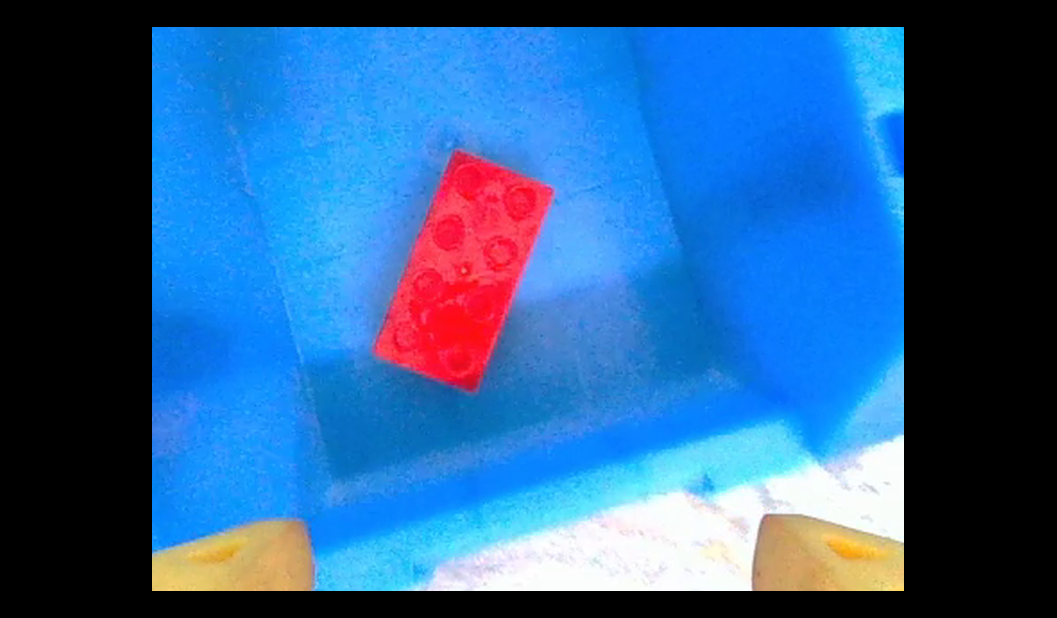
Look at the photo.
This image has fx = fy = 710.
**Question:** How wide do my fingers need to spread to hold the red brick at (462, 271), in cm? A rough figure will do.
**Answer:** Approximately 3 centimetres

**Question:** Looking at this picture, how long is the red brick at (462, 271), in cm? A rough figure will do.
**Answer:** Approximately 6 centimetres

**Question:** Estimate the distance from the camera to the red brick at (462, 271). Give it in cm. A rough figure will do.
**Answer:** Approximately 20 centimetres

